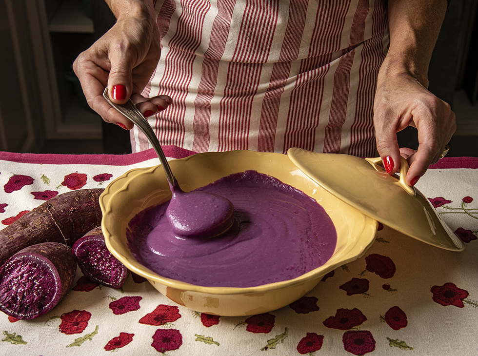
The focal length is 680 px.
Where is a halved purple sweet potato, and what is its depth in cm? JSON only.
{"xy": [99, 260], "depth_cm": 73.3}
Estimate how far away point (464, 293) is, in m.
0.73
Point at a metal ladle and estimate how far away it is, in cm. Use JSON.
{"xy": [180, 200], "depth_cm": 75.2}
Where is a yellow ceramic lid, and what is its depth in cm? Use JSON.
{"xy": [378, 195], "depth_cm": 70.0}
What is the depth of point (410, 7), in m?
0.92
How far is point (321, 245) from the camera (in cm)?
72.1
